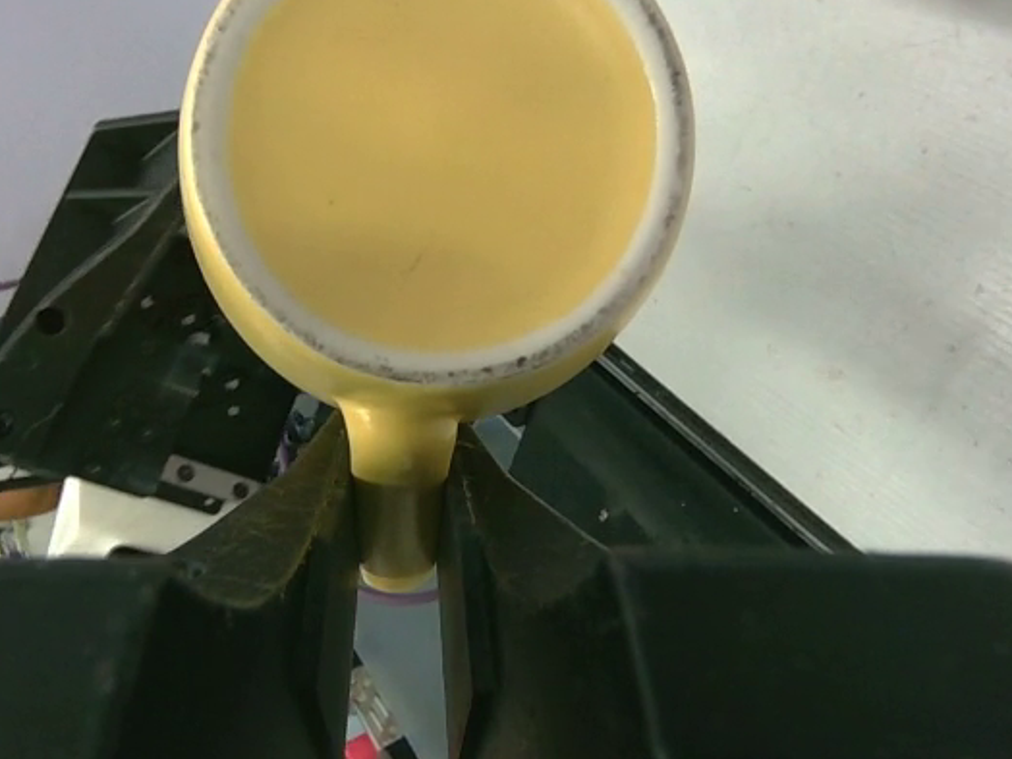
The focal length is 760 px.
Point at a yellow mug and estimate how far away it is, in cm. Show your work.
Pixel: (439, 118)
Edges: (202, 38), (600, 351)
Apparent span = √((600 - 202)² + (351 - 38)²) = 506 px
Actual span ≈ 5.6 cm
Distance from the camera = focal length × actual span / apparent span = 760 × 5.6 / 506 = 8.4 cm
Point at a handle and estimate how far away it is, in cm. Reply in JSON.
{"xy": [400, 447], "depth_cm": 10.7}
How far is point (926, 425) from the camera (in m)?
0.327
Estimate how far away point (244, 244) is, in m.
0.081
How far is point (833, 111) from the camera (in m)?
0.341
